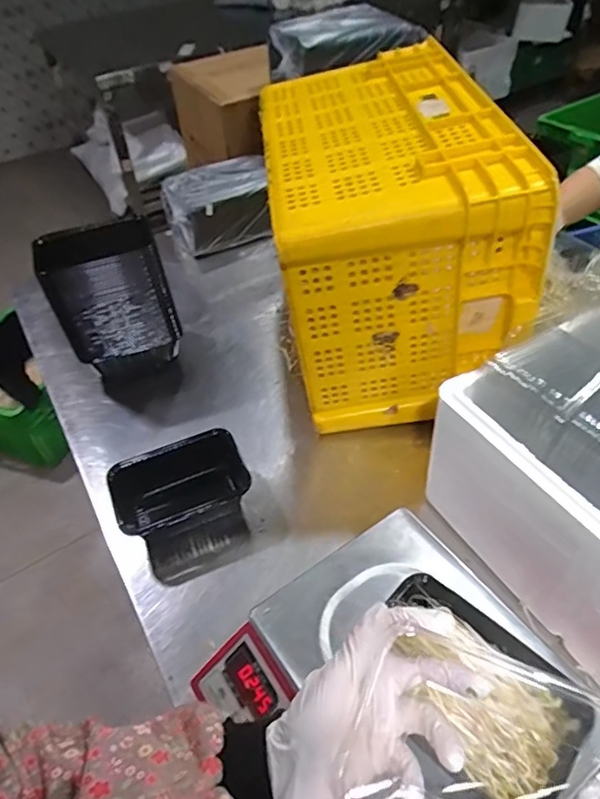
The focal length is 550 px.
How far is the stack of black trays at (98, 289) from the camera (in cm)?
94.5
